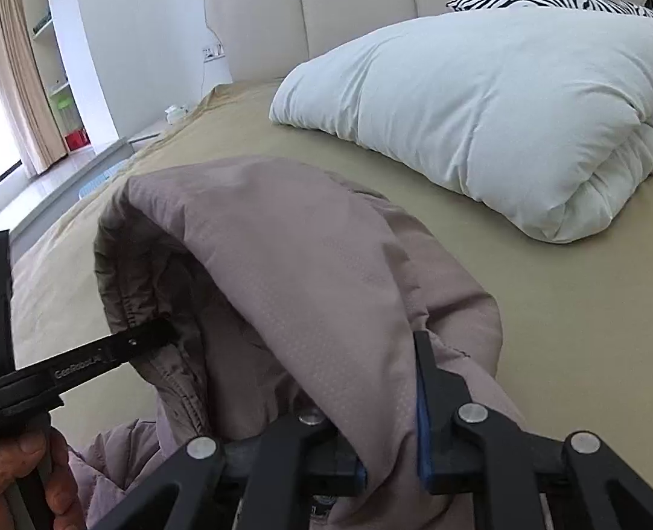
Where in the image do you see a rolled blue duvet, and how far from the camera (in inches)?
I don't see a rolled blue duvet.
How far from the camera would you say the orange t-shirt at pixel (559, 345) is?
I don't see an orange t-shirt.
